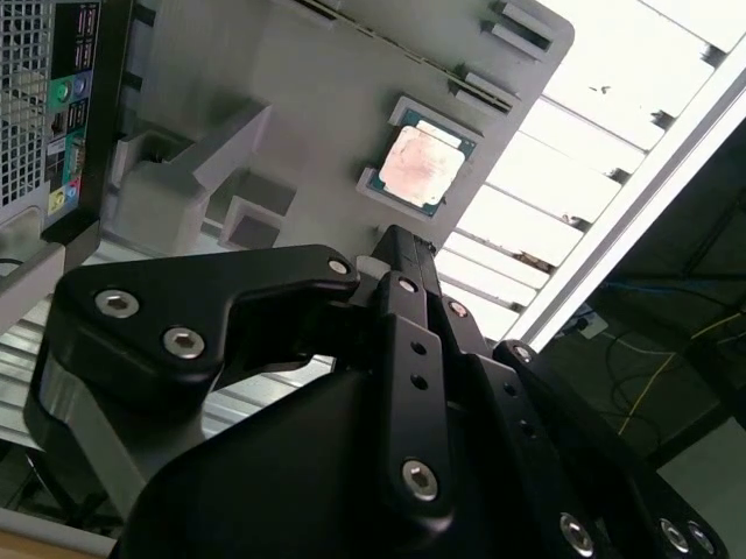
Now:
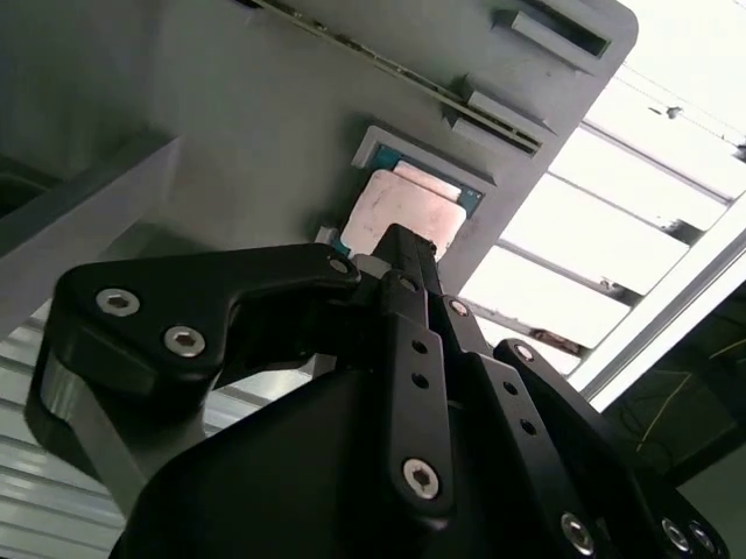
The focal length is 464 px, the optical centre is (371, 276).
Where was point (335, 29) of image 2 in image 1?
[381, 33]
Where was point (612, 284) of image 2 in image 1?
[571, 217]
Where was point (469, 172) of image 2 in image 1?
[466, 128]
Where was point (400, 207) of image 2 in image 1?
[420, 152]
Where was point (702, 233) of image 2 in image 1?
[630, 175]
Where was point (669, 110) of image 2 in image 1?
[602, 88]
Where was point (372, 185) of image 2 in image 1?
[401, 137]
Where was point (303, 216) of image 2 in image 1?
[350, 162]
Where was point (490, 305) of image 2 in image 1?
[482, 236]
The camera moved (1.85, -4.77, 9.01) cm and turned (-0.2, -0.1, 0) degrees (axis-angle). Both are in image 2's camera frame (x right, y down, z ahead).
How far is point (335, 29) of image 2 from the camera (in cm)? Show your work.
Match in image 1: (381, 33)
Lens distortion: small
Without the rotation = (381, 33) rotated by (0.2, 0.1, 0) degrees = (382, 31)
Parallax in x = 382 - 335 = 47 px
Pixels from centre = 382 - 371 = 11 px
Depth = (focal length * move right - pixels from centre * move ahead) / parallax = (464 * 1.85 - 11 * 9.01) / 47 = (858.4 - 99.11) / 47 = 759.29 / 47 = 16.2 cm
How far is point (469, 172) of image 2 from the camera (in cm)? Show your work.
Match in image 1: (466, 128)
Lens distortion: small
Without the rotation = (466, 128) rotated by (0.2, 0.1, 0) degrees = (467, 126)
Parallax in y = 126 - 172 = -46 px
Pixels from centre = 126 - 276 = -150 px
Depth = (focal length * move down - pixels from centre * move ahead) / parallax = (464 * (-4.77) - (-150) * 9.01) / (-46) = (-2213.28 - (-1351.5)) / (-46) = -861.78 / (-46) = 18.7 cm
